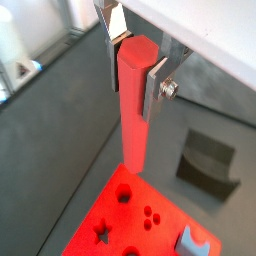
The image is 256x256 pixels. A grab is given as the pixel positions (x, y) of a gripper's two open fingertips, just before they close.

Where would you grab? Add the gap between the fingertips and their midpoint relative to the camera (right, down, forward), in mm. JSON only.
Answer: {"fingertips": [[208, 196], [213, 171]], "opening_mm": 54, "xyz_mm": [197, 93, 354]}

